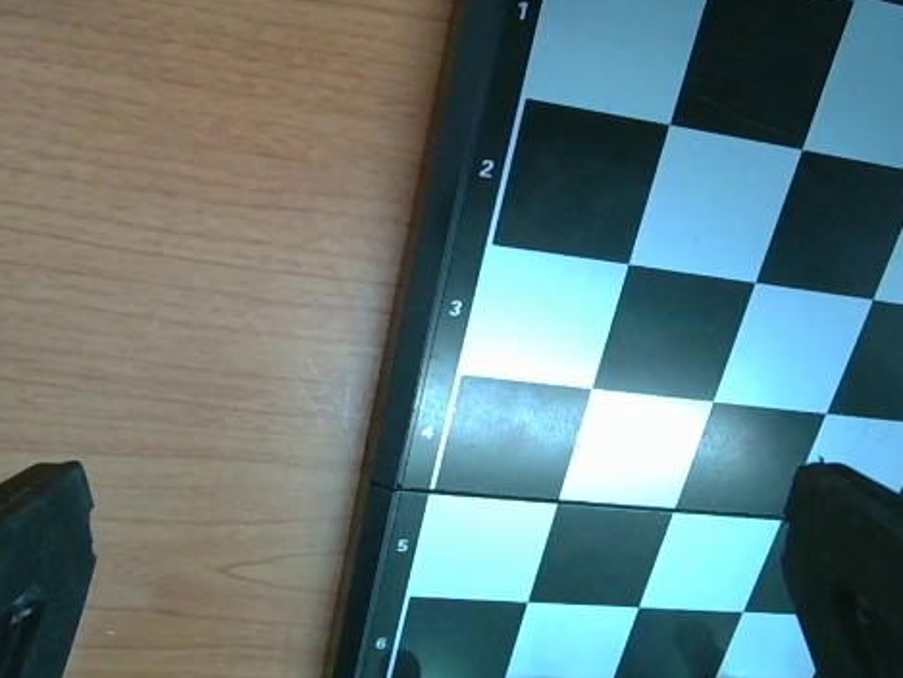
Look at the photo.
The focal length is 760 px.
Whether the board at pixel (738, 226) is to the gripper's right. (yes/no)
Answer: yes
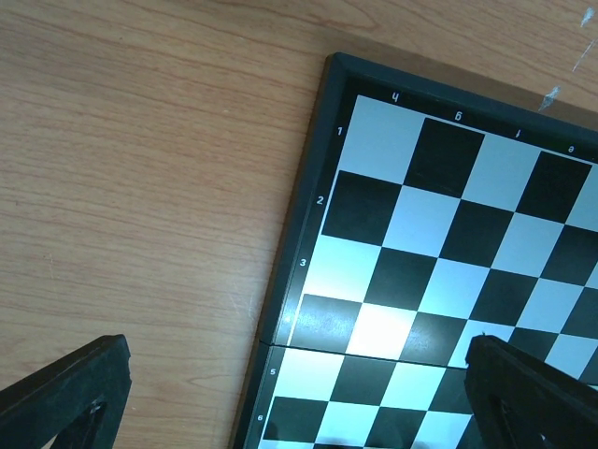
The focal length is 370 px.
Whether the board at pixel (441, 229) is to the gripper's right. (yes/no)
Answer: yes
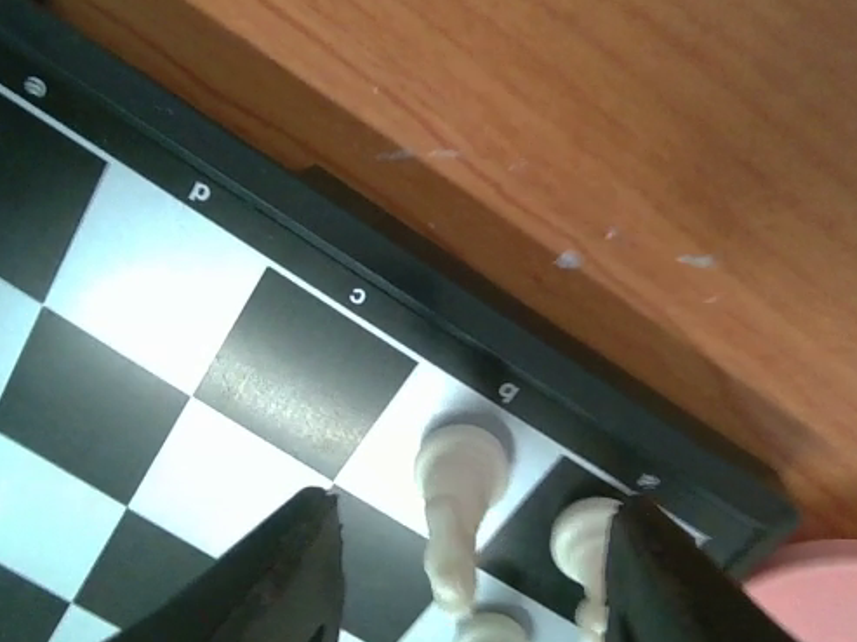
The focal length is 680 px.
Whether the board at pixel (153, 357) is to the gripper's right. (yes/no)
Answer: no
